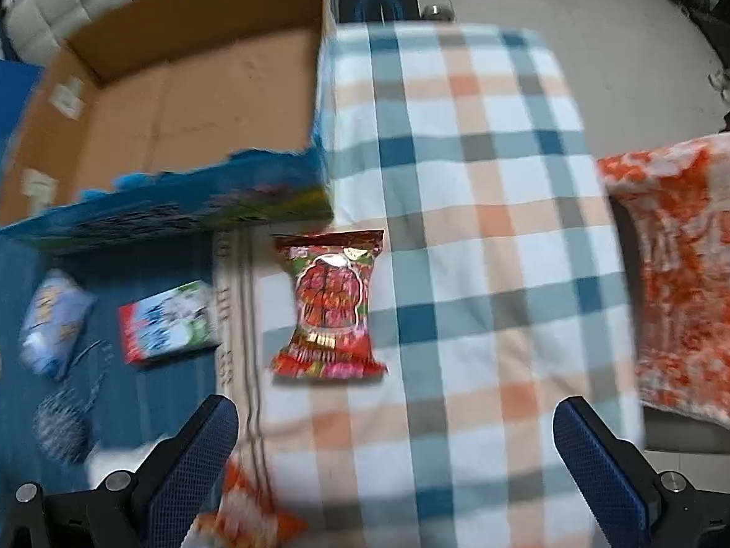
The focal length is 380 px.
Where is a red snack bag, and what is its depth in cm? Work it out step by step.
Location: (330, 267)
Edge pixels: (325, 234), (328, 378)
Size in the image = √((328 - 325)² + (378 - 234)²) = 144 px
True size ≈ 10.9 cm
Distance = focal length · true size / size in the image = 380 · 10.9 / 144 = 28.8 cm
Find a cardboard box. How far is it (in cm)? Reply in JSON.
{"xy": [175, 116], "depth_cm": 32.4}
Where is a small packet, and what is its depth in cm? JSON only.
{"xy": [68, 306], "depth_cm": 27.0}
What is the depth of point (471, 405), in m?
0.28
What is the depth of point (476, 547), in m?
0.25
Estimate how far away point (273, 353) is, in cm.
28.3
